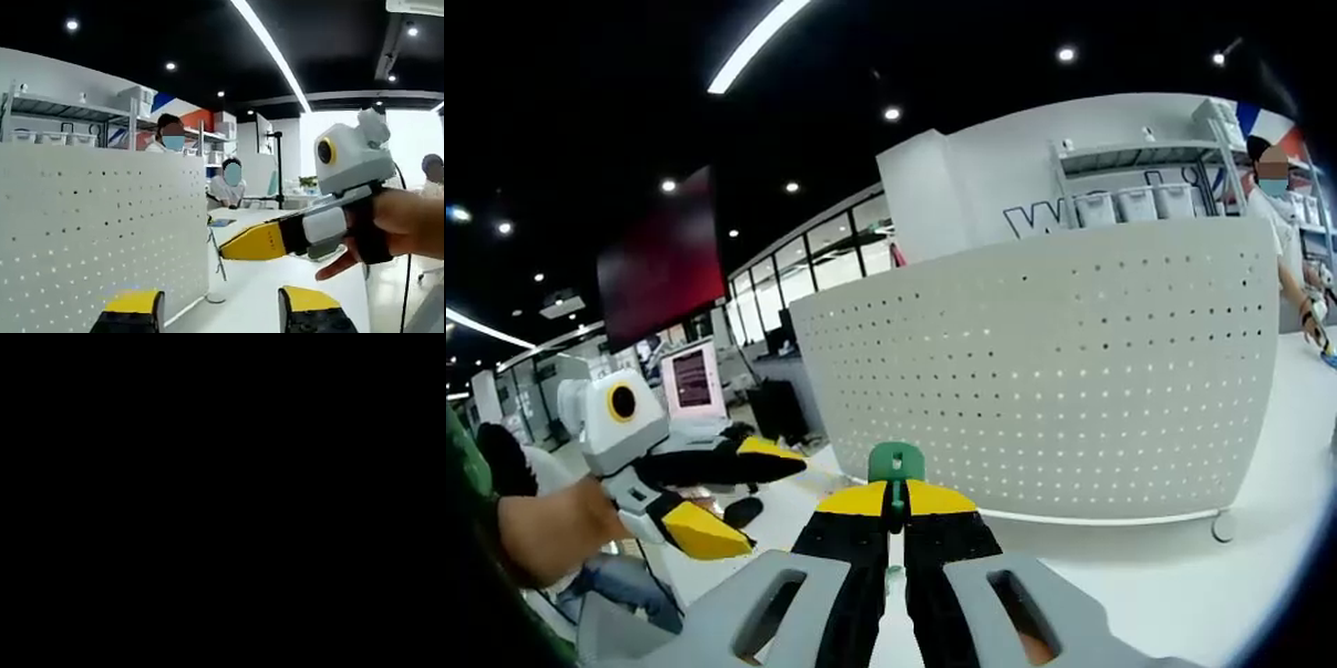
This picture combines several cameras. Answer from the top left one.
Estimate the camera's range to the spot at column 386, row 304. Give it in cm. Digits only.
143.9

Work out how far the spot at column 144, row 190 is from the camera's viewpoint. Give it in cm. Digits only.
40.1

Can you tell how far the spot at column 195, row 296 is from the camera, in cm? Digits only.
52.2

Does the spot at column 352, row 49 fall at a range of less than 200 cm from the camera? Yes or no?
No.

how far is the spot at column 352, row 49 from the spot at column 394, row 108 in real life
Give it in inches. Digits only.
112.4

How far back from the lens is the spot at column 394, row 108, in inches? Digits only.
183.3

